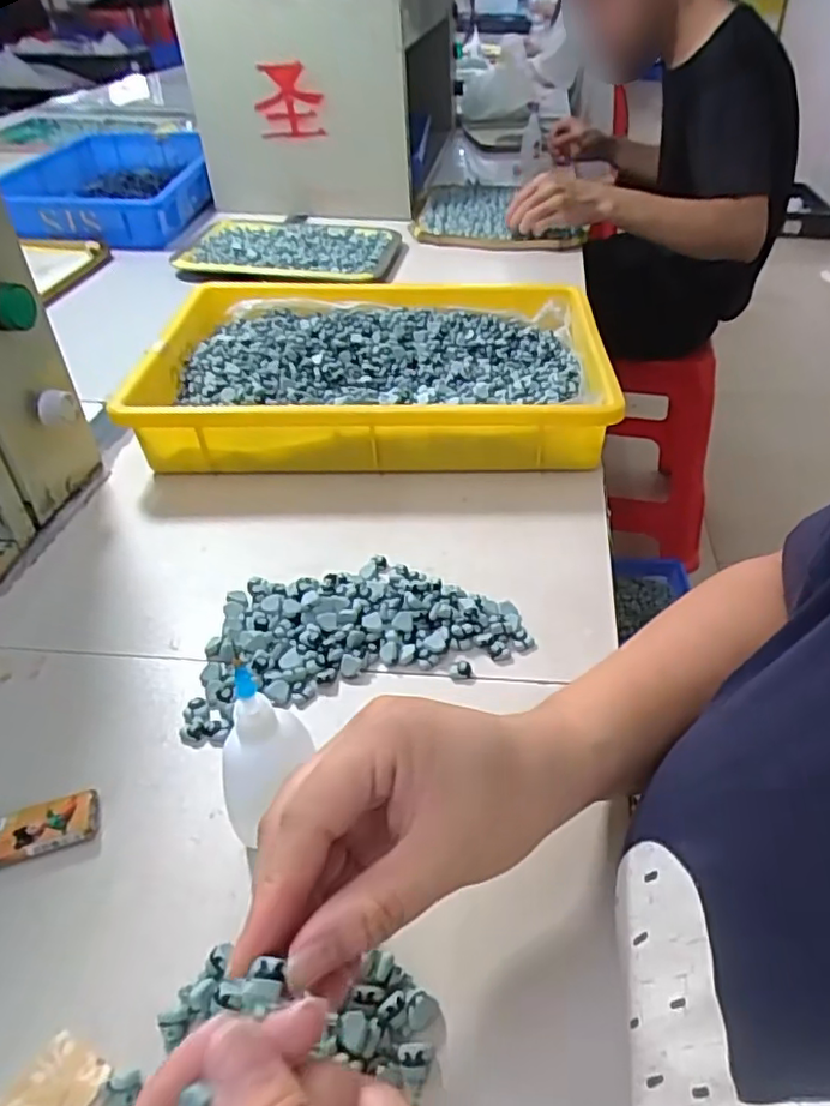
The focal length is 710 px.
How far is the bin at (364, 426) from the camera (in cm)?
61.4
